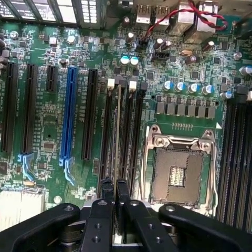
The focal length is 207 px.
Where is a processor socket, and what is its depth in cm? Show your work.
Pixel: (175, 170)
Edges: (153, 168), (215, 168)
Size in the image = 215 - 153 = 62 px
Physical size ≈ 6.3 cm
Depth = focal length × physical size / size in the image = 207 × 6.3 / 62 = 21.0 cm
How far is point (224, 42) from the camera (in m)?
0.21
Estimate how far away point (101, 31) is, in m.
0.21
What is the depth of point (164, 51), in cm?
20.6
